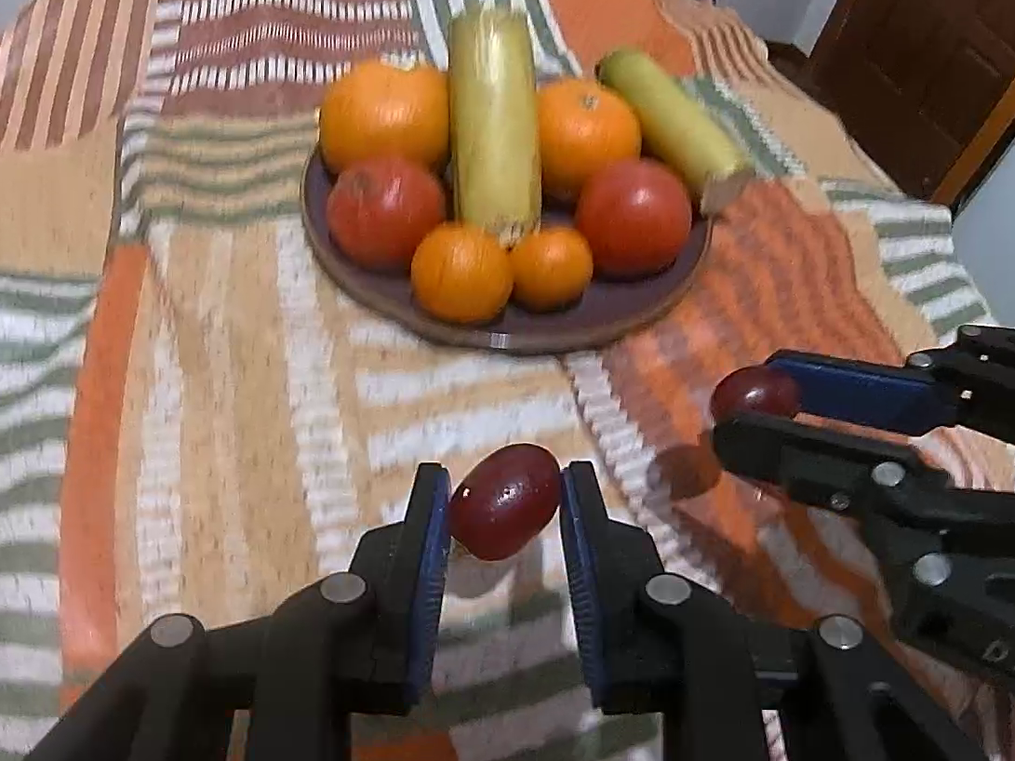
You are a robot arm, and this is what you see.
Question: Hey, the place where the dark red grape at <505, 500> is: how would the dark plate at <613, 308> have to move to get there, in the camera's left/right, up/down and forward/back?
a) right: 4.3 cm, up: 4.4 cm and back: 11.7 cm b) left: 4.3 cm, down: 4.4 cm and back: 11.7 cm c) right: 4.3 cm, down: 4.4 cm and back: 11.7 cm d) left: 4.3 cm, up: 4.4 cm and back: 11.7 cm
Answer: b

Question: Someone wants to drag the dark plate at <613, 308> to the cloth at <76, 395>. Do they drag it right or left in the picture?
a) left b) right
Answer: a

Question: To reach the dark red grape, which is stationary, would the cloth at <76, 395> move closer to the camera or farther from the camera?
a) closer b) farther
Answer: a

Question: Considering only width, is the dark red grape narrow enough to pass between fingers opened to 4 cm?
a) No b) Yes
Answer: b

